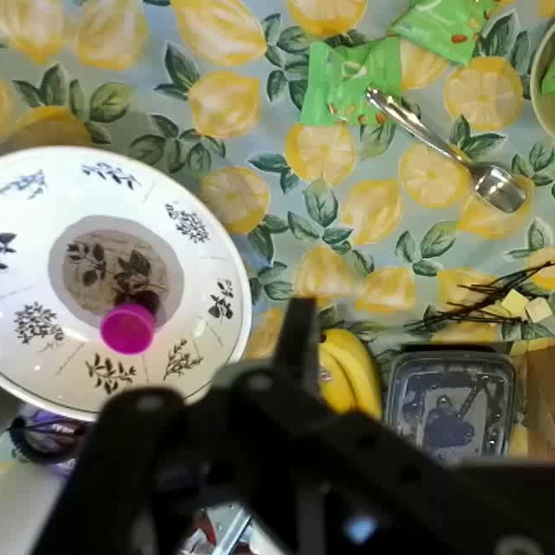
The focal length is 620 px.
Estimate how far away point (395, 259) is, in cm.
71.2
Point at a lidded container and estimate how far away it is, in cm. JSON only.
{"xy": [453, 406], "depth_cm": 72.8}
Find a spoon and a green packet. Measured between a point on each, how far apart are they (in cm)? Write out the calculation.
Spoon: pixel (440, 145), depth ≈ 65.2 cm
Green packet: pixel (353, 76), depth ≈ 60.1 cm
Difference in the image plane ≈ 10.7 cm
Depth difference = 65.2 − 60.1 = 5.1 cm
Straight-line distance = √(difference in the image plane² + depth difference²) = √(10.7² + 5.1²) = 11.9 cm
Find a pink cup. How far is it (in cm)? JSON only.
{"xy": [129, 328], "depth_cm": 69.5}
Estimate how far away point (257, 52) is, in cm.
61.3
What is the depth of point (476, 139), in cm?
65.4
